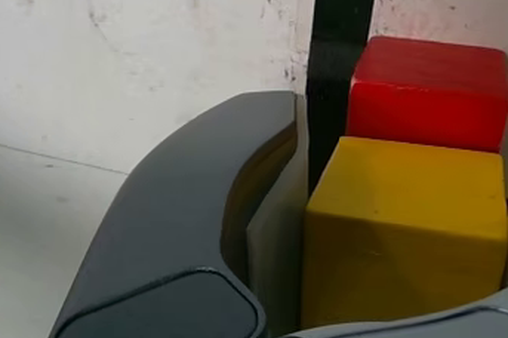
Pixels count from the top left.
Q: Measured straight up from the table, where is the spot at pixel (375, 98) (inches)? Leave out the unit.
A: 1.7
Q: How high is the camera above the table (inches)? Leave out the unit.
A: 7.0
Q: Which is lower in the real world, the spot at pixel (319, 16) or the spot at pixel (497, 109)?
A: spot at pixel (319, 16)
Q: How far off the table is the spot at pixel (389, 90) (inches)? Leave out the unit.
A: 1.7
